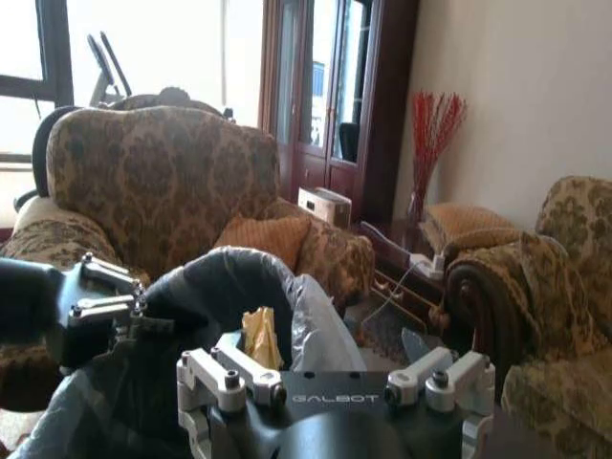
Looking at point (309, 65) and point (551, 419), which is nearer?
point (551, 419)

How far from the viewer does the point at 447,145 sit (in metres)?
2.365

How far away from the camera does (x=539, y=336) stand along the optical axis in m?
1.230

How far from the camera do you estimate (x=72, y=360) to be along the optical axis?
0.252m

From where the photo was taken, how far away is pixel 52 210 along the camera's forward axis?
112.2 centimetres

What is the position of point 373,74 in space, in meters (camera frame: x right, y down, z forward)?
(0.488, -0.923, 2.377)

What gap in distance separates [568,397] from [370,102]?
6.058 feet

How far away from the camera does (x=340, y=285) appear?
1233mm

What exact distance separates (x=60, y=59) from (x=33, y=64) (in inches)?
7.16

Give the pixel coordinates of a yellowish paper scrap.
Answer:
(258, 335)

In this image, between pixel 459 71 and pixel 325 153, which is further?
pixel 325 153

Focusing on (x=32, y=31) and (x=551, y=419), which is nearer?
(x=551, y=419)

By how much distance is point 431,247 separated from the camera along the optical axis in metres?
1.939

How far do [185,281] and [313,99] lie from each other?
2.917 meters

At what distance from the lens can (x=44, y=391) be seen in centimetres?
68.9

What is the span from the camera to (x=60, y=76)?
8.616 feet

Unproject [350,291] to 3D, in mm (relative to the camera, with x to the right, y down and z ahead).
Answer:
(161, 166, 1230)

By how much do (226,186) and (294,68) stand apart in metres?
1.987
